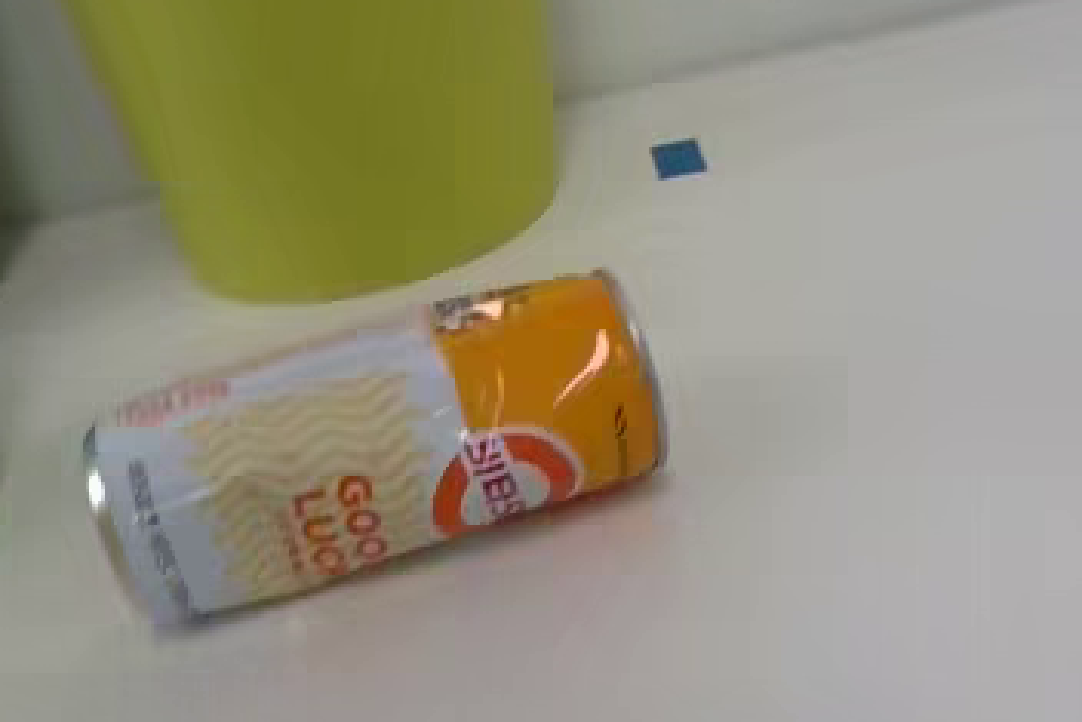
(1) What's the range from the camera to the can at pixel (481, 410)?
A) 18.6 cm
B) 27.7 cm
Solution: B) 27.7 cm
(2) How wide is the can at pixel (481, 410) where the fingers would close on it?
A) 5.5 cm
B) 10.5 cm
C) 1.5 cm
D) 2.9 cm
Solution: A) 5.5 cm
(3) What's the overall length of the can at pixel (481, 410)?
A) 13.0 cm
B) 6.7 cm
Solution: A) 13.0 cm
